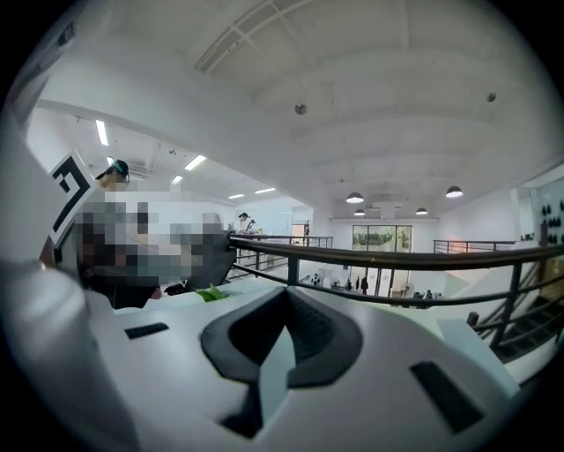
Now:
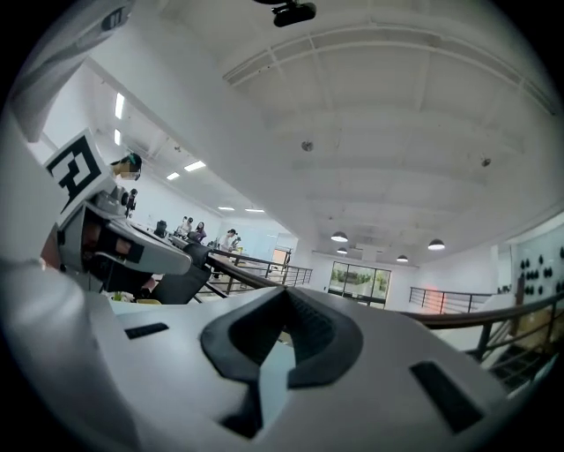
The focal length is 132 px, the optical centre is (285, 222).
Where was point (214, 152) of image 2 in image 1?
[206, 140]
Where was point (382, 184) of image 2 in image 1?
[387, 136]
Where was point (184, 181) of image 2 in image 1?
[188, 181]
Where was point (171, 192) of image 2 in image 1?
[179, 196]
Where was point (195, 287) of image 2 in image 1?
[224, 270]
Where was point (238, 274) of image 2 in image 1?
[262, 247]
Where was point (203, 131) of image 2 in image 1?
[192, 125]
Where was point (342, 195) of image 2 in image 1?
[349, 155]
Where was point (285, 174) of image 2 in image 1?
[285, 146]
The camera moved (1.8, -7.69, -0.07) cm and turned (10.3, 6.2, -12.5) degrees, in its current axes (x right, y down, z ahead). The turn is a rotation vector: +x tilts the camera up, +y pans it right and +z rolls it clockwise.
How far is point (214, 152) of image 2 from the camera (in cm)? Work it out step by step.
Same point in image 1: (206, 140)
Lens distortion: too large to triangulate
Depth ≈ 178.4 cm
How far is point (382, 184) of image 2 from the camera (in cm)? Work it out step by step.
Same point in image 1: (387, 136)
Lens distortion: too large to triangulate
Depth ≈ 316.4 cm
